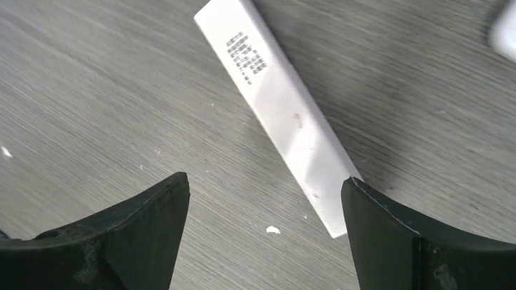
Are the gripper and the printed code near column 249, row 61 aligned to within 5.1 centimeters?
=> Yes
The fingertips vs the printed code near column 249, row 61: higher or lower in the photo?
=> Lower
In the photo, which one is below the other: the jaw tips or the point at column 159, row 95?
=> The jaw tips
